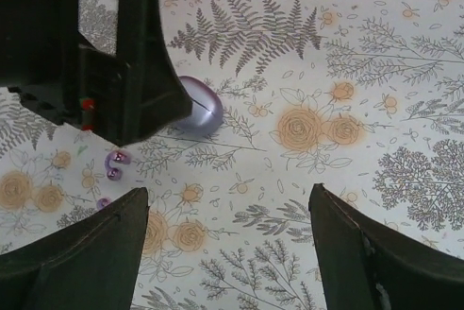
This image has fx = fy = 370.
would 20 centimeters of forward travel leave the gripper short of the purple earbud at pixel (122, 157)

No

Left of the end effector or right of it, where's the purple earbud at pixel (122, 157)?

Confirmed: left.

